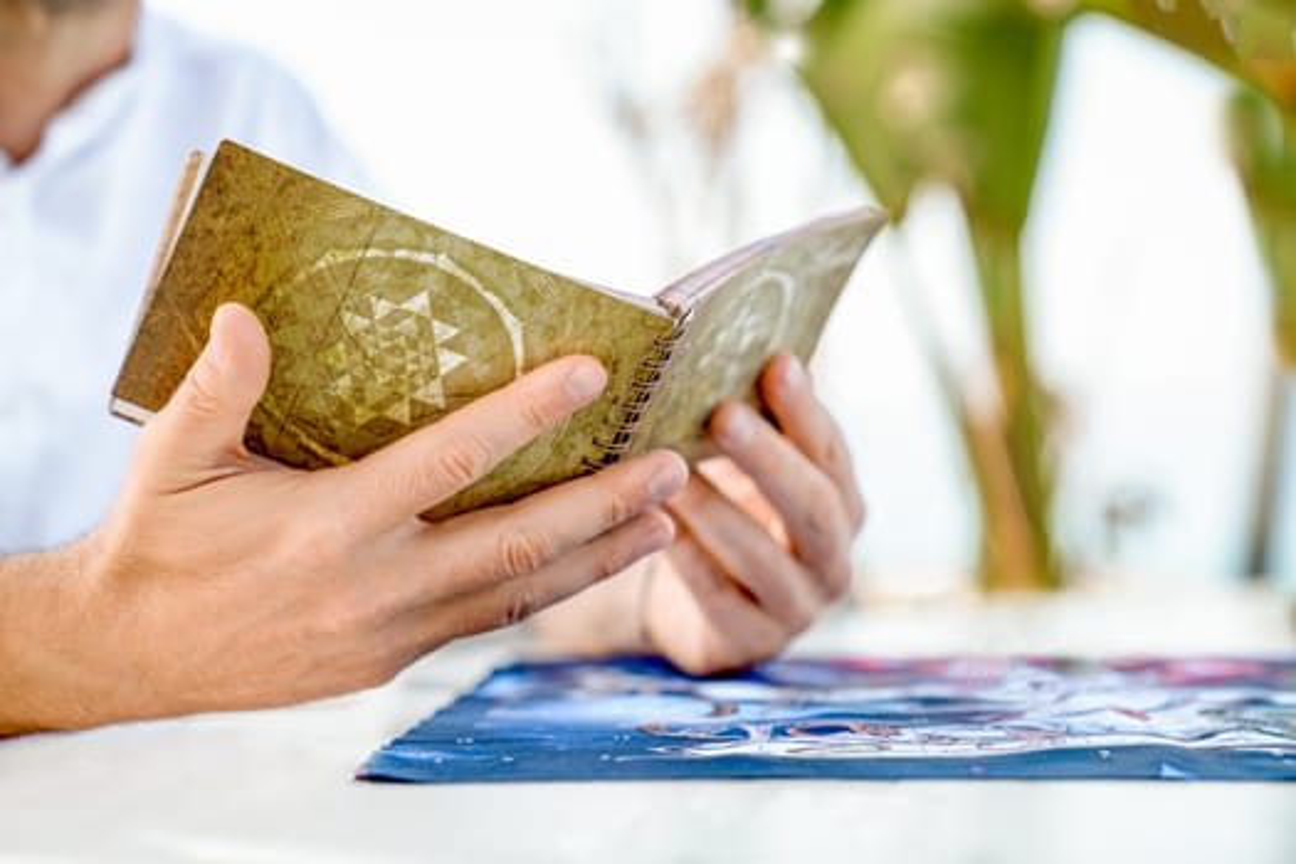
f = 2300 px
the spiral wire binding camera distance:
748 millimeters
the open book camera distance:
709 millimeters
